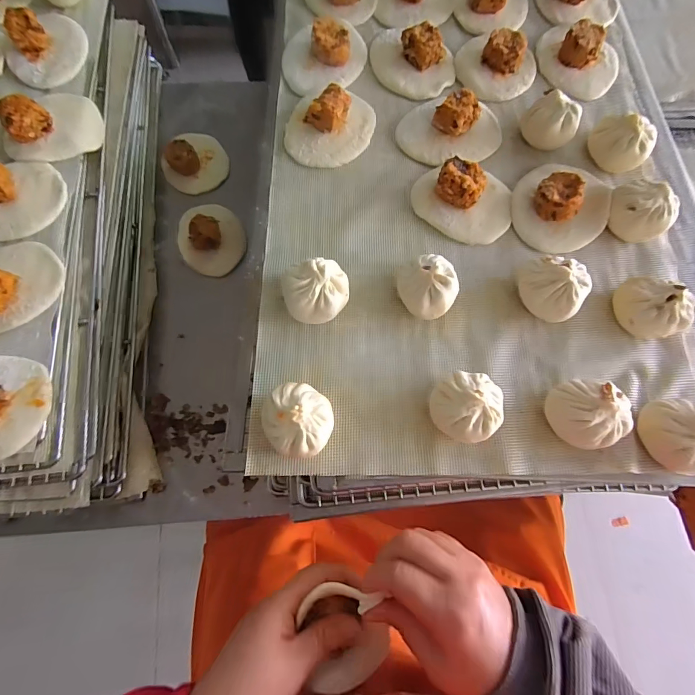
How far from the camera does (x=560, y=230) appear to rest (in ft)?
1.227

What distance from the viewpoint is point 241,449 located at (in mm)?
313

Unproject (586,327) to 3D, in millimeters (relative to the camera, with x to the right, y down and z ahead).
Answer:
(211, -18, 347)

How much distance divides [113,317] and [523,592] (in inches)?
17.92

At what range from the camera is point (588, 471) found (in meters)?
0.315

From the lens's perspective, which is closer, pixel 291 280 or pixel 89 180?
pixel 291 280

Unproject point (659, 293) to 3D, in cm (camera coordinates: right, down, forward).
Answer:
(25.8, -4.5, 32.5)

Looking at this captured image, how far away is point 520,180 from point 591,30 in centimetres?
19.0

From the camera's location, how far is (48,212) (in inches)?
15.60

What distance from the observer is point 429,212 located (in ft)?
1.238

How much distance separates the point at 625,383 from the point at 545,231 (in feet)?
0.507

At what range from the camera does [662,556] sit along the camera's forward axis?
116.4cm

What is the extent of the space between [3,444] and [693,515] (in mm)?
720

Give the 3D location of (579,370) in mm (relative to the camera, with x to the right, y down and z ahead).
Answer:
(198, 20, 335)

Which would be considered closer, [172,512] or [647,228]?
[647,228]

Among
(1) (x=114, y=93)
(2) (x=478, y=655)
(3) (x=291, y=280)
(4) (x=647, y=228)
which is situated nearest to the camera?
(2) (x=478, y=655)

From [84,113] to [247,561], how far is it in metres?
0.530

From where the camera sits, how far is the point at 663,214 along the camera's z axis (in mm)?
349

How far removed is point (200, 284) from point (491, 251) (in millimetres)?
349

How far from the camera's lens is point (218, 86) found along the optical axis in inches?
22.70

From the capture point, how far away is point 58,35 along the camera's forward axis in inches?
18.25

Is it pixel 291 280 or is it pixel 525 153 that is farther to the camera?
pixel 525 153

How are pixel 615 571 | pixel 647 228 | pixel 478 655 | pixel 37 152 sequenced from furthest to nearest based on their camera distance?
pixel 615 571, pixel 37 152, pixel 647 228, pixel 478 655
